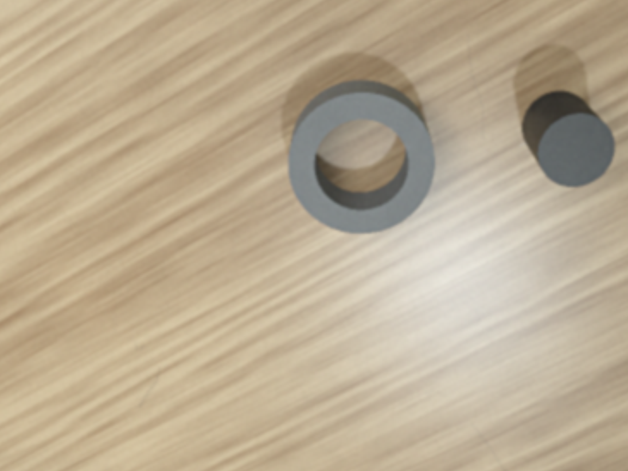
Camera-wise, the cap near (x=568, y=138) or the spot at pixel (x=224, y=214), which is closer? cap near (x=568, y=138)
How much distance separates the camera from the spot at pixel (x=384, y=203)? Use metres. 0.330
Is the spot at pixel (x=255, y=420) nearer to the camera than the spot at pixel (x=470, y=90), or the other way round? spot at pixel (x=470, y=90)
How far does the camera sit from the spot at pixel (x=527, y=181)? Use metres. 0.345
